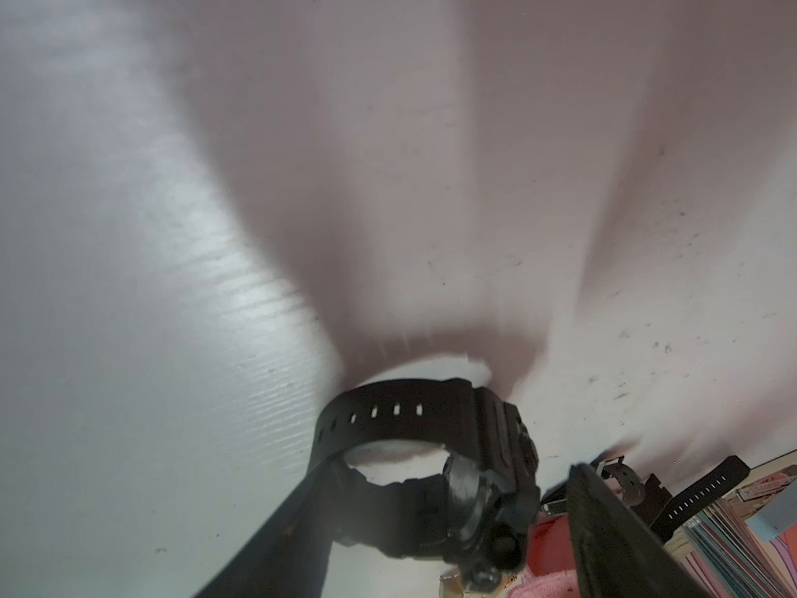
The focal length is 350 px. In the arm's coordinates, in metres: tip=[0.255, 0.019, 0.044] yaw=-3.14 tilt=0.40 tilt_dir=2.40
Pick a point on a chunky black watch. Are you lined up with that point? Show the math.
Chunky black watch: pixel (491, 465)
Going straight down, the gripper lands at: (429, 414)
Gap right in the image ≈ 0.016 m
Gap up in the image ≈ -0.015 m
Image right, in the arm's axes = (cos(yaw), sin(yaw)) = (cos(-3.14), sin(-3.14)) = (-1.000, -0.002)
Image up, in the arm's axes = (-sin(yaw), cos(yaw)) = (0.002, -1.000)
Move = gap right * image right + gap up * image up = 0.016 * (-1.000, -0.002) + (-0.015) * (0.002, -1.000) = (-0.016, 0.015) m
New position = tip + move = (0.255, 0.019) + (-0.016, 0.015) = (0.239, 0.034) m
Length of the move = sqrt((-0.016)^2 + 0.015^2) = 0.022 m
Lined up (within 0.02 m)? 0.022 >= 0.02, so no
